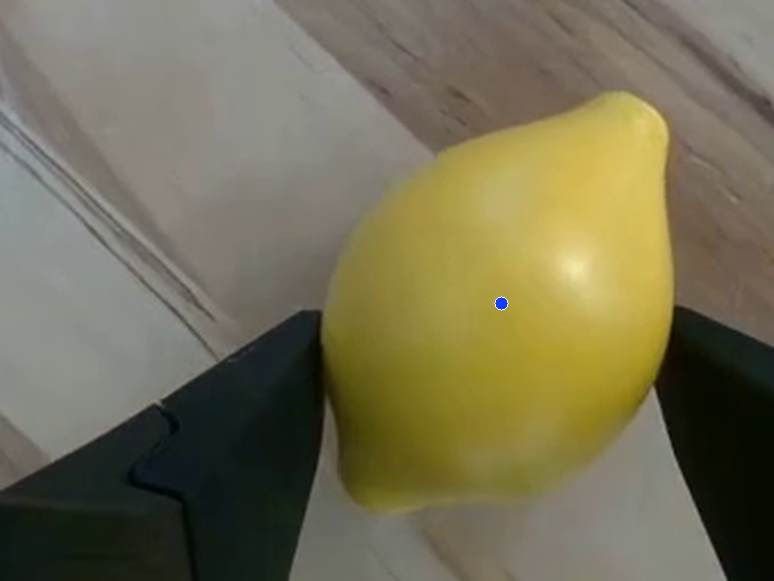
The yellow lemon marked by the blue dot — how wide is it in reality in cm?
Something like 4.6 cm.

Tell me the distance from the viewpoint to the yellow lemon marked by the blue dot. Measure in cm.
8.8 cm.

